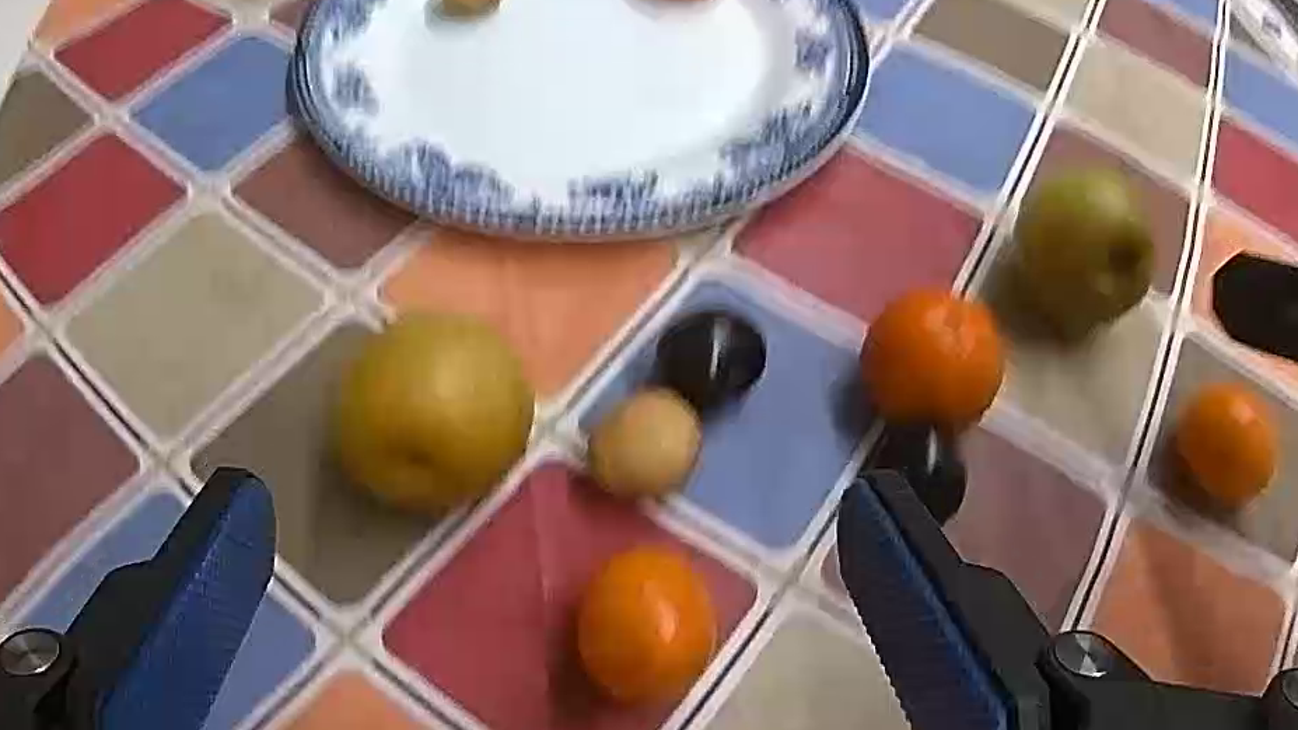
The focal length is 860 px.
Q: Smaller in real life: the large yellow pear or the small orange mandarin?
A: the small orange mandarin
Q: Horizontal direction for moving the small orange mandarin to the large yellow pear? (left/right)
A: left
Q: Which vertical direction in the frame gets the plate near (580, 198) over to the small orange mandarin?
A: down
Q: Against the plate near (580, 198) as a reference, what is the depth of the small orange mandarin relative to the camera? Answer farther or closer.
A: closer
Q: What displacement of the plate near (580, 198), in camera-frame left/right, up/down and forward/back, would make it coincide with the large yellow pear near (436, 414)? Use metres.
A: left: 0.034 m, down: 0.052 m and back: 0.082 m
